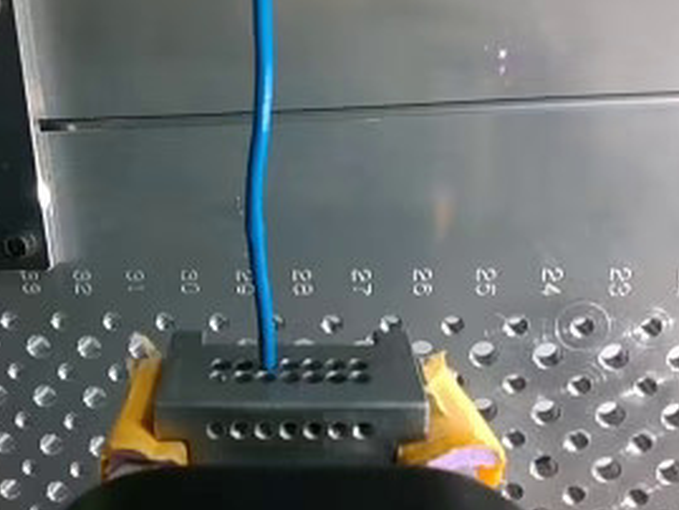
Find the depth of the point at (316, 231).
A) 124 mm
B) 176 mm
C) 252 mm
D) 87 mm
C)
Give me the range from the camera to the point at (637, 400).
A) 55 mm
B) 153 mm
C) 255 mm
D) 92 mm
C)
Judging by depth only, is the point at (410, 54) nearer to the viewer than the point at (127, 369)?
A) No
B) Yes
B)
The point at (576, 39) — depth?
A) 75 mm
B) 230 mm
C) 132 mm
B)
